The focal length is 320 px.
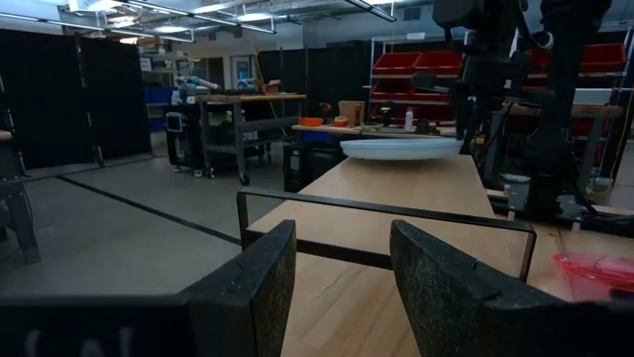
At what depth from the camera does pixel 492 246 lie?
226 mm

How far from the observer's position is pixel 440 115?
11.631 ft

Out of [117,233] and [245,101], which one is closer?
[117,233]

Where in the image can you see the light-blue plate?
(402, 148)

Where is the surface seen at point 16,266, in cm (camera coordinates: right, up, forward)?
(-204.0, -57.0, 213.9)

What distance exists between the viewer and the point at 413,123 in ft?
11.580

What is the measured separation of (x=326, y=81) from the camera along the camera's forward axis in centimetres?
426.4

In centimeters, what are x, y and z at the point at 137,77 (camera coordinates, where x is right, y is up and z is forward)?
(-284.9, 162.4, 498.0)

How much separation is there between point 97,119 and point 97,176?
97.5 centimetres

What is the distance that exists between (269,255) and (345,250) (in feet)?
0.533

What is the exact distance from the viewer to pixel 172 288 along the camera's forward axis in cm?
192.7

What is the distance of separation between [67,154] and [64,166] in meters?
0.171

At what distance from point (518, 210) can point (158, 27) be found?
6.518m

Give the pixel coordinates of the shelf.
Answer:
(428, 213)

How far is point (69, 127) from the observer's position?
438.5cm

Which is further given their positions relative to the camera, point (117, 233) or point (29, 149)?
point (29, 149)

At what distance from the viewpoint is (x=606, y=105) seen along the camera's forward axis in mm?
2483

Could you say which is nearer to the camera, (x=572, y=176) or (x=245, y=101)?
(x=572, y=176)

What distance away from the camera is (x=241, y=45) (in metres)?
5.580
